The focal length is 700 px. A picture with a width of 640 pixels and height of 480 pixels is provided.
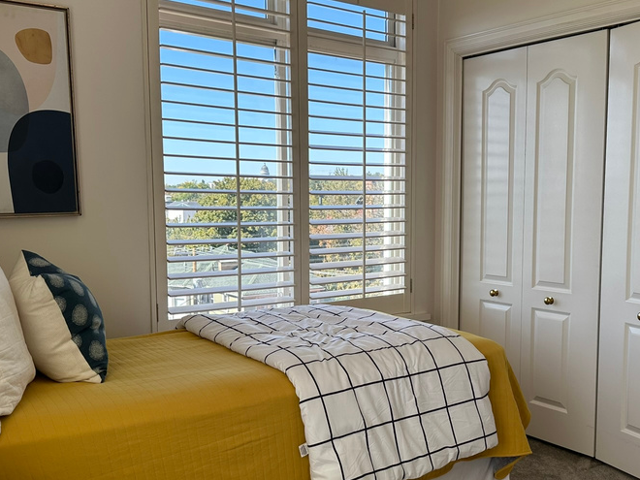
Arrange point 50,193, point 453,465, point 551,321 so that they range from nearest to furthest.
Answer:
point 453,465 < point 50,193 < point 551,321

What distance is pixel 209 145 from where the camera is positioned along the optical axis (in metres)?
3.00

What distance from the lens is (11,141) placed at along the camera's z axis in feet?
8.57

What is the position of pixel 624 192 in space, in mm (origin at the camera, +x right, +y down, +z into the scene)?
(1294, -204, 2877)

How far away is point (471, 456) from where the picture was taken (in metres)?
2.20

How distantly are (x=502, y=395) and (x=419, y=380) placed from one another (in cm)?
41

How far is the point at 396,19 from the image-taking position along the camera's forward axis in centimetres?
360

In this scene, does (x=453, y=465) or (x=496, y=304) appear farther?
(x=496, y=304)

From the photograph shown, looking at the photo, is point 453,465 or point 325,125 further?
point 325,125

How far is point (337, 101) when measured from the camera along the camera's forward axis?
11.1 ft

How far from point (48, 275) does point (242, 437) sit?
66 cm

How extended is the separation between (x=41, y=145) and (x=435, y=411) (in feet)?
5.61

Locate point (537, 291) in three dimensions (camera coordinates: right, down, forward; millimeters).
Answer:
(1053, 248, 3286)

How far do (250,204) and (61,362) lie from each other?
4.49 ft

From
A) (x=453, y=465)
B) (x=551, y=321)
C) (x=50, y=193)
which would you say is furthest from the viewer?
(x=551, y=321)

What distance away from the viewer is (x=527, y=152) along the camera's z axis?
10.8ft

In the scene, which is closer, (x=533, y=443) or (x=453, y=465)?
(x=453, y=465)

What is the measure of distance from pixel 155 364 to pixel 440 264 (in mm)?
2012

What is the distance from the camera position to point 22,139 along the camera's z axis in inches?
104

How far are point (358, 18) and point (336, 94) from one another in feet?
1.33

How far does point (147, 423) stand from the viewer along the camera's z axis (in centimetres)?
171

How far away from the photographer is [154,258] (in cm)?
292

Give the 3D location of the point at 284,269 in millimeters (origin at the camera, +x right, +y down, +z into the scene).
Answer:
(-158, 134, 3210)
